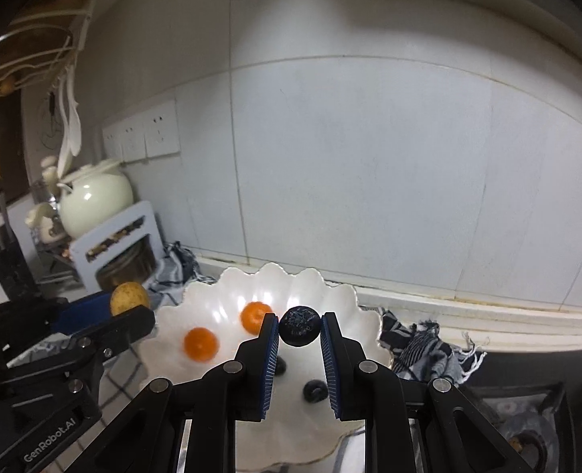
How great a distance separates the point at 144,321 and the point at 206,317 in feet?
0.728

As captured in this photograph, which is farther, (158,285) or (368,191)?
(158,285)

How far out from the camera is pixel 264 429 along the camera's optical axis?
0.655ft

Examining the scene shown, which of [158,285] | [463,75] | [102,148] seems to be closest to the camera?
[463,75]

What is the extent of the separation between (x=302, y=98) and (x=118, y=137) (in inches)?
15.26

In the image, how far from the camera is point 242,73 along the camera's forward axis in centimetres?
27.2

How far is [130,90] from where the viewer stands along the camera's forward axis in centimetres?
33.5

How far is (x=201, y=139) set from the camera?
0.337 meters

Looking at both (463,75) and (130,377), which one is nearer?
(463,75)

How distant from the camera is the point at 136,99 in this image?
0.340 metres

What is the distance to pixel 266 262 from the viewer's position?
402mm

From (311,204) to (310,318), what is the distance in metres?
0.228

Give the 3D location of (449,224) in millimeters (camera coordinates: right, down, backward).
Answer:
(201, -19, -267)

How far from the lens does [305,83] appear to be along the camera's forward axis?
0.839 feet

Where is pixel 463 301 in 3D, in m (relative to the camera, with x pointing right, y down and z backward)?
(0.262, 0.096, -0.300)

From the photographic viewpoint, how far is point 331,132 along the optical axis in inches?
10.83

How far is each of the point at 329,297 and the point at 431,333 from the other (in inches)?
6.02

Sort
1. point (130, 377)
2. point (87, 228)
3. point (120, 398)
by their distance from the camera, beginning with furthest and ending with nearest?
point (87, 228) > point (130, 377) > point (120, 398)

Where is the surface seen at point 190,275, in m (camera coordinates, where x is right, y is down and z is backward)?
(-0.185, 0.068, -0.424)

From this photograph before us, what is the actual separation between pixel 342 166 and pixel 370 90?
10.0 centimetres

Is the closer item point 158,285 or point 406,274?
point 406,274

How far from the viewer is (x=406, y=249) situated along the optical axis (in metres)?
0.306

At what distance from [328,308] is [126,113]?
0.508 m
